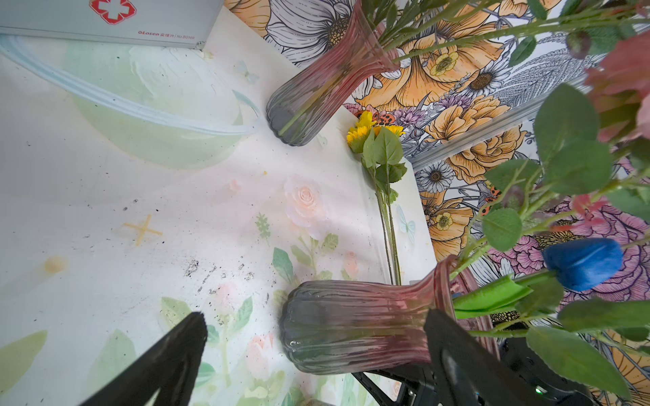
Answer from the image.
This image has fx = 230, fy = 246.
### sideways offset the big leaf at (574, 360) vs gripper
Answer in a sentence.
The lateral move that lines the hand up with the big leaf at (574, 360) is 0.179 m right.

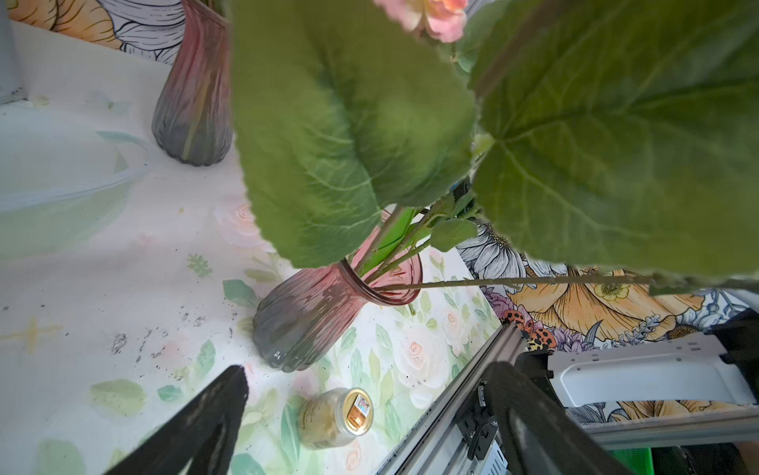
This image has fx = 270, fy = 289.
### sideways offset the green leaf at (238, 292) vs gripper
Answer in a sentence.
The lateral move that lines the hand up with the green leaf at (238, 292) is 0.175 m left.

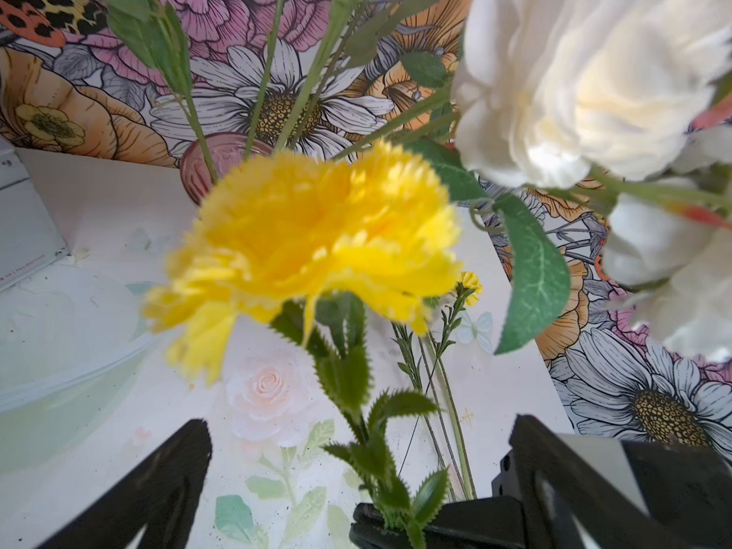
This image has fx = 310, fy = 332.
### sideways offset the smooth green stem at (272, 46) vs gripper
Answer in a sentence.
The lateral move that lines the hand up with the smooth green stem at (272, 46) is 0.107 m left.

